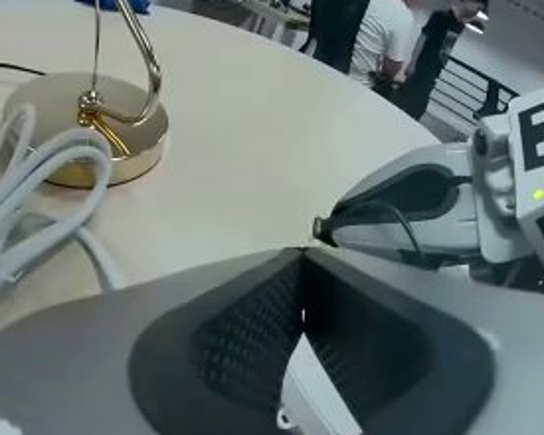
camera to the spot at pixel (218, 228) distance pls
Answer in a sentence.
The distance from the camera to the spot at pixel (218, 228) comes out to 24.2 cm.

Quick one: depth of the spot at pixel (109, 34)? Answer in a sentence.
The spot at pixel (109, 34) appears at a camera distance of 40.4 cm.

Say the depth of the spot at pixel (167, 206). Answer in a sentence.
The camera depth at the spot at pixel (167, 206) is 23.8 cm.

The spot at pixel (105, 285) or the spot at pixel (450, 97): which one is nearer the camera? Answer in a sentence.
The spot at pixel (105, 285) and the spot at pixel (450, 97) differ in depth, and the closer of them is the spot at pixel (105, 285).

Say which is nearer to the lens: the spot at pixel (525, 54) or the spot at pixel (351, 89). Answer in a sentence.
Of the spot at pixel (525, 54) and the spot at pixel (351, 89), the one in front from the camera's view is the spot at pixel (351, 89).

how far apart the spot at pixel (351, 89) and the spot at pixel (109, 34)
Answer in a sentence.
The distance of the spot at pixel (351, 89) from the spot at pixel (109, 34) is about 53.1 cm.

